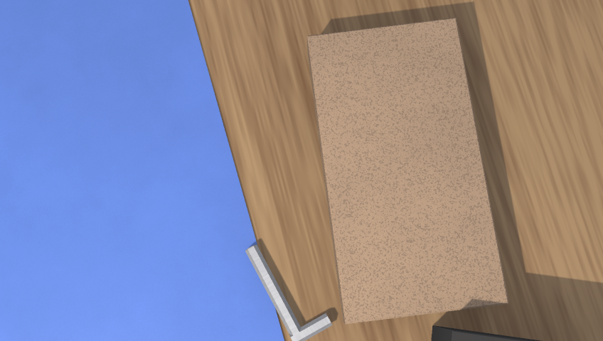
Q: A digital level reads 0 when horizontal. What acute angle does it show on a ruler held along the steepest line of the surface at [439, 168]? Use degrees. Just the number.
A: 0
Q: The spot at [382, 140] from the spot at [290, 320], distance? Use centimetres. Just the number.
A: 10.9
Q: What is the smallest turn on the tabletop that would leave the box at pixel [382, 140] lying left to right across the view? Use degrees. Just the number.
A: 83
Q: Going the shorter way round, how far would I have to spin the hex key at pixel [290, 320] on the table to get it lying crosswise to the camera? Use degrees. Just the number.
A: 61
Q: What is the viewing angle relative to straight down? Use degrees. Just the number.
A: 11
